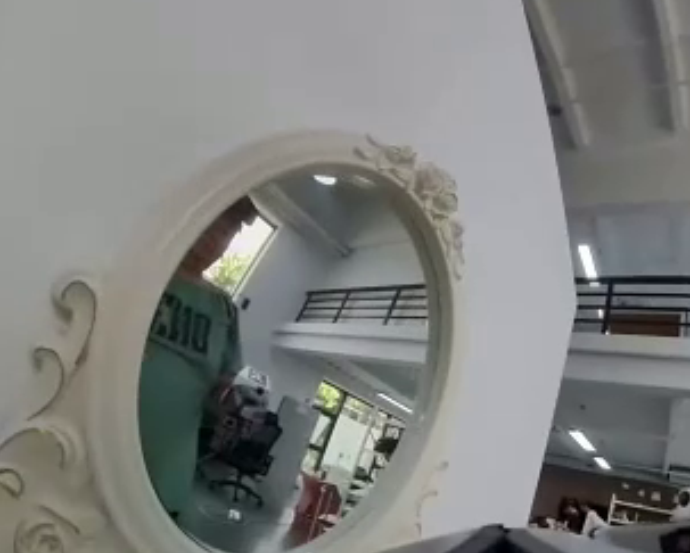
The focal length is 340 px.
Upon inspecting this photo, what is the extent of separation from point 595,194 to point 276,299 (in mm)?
5189

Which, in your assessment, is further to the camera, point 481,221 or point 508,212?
point 508,212

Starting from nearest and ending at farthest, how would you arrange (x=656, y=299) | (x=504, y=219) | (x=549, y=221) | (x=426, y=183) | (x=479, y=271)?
(x=426, y=183) → (x=479, y=271) → (x=504, y=219) → (x=549, y=221) → (x=656, y=299)

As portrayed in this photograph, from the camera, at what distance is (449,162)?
26.32 inches

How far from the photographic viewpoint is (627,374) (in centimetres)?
226.7

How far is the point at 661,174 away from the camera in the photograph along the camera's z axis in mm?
3444

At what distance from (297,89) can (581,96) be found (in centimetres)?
545.6

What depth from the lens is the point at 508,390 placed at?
2.597 feet

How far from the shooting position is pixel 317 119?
1.590 feet

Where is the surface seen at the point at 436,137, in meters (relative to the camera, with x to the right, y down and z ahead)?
(0.156, -0.269, 0.647)

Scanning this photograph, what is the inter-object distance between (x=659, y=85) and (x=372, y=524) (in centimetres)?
580.2

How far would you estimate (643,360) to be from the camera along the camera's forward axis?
2.22m

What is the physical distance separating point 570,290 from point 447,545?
148.7cm

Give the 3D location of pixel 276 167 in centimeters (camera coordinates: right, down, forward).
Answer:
(-8.4, -12.9, 44.0)

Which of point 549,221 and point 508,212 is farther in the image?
point 549,221

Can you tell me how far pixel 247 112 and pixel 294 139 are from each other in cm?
6.5

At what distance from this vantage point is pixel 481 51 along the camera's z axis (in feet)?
2.62

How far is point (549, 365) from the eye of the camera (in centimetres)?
104.4

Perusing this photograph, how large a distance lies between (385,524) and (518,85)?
1.21m

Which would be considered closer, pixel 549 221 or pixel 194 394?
pixel 194 394

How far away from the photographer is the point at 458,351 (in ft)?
2.09

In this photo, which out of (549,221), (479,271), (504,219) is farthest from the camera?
(549,221)

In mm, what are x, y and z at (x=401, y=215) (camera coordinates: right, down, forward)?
(96, -110, 625)
